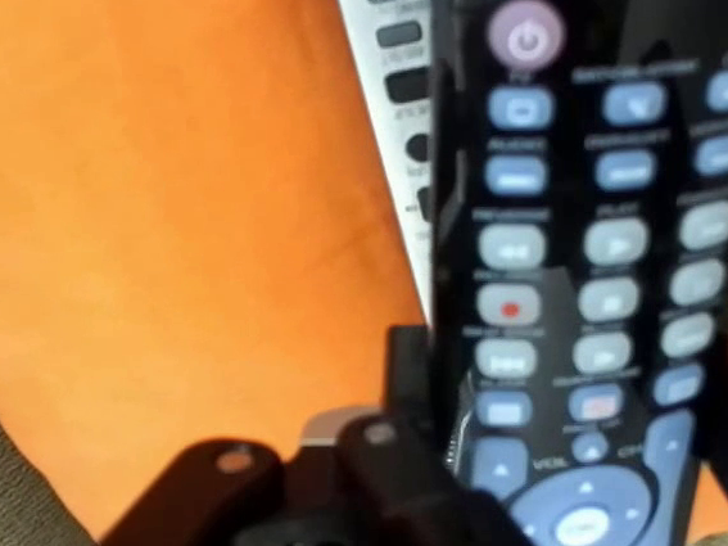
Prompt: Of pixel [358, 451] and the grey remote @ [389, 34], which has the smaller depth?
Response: pixel [358, 451]

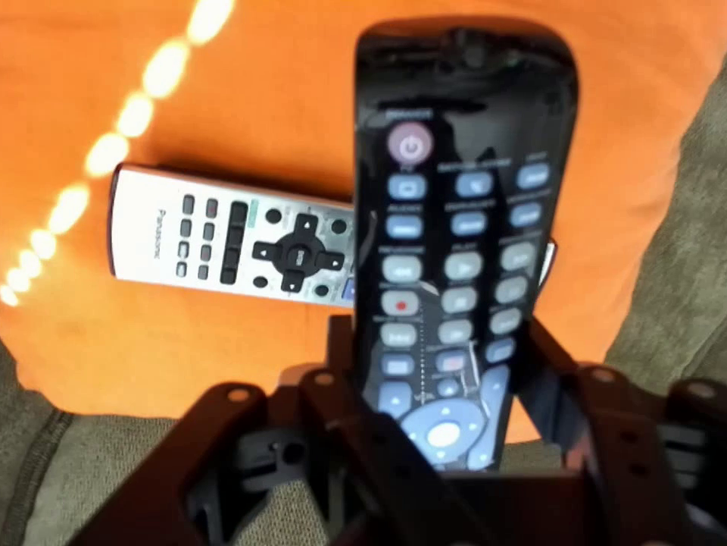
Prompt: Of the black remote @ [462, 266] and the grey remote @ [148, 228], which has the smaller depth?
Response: the black remote

